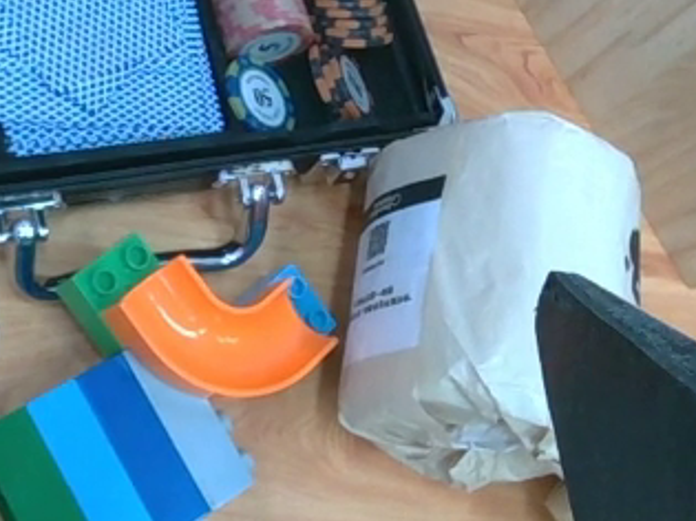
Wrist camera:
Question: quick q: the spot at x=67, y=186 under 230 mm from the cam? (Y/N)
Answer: N

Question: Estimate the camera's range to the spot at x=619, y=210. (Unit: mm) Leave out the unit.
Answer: 366

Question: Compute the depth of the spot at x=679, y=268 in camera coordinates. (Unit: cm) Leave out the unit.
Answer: 51.0

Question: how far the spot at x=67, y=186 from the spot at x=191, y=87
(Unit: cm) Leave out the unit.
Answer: 7.5

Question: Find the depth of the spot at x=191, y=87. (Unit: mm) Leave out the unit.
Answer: 388

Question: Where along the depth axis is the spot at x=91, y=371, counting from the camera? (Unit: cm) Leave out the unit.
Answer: 33.1

